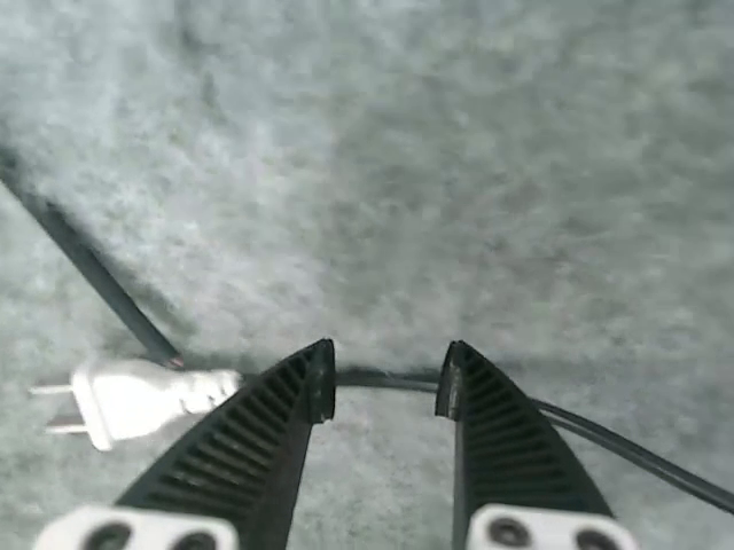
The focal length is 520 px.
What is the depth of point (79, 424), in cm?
15.4
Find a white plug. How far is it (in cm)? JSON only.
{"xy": [126, 400], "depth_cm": 14.5}
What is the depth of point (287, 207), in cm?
12.4
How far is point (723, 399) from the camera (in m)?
0.139
